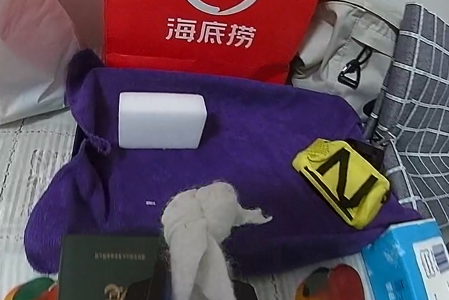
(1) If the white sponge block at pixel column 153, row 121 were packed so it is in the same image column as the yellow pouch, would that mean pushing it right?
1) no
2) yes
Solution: 2
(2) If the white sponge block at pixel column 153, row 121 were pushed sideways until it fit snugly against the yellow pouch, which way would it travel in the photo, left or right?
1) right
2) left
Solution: 1
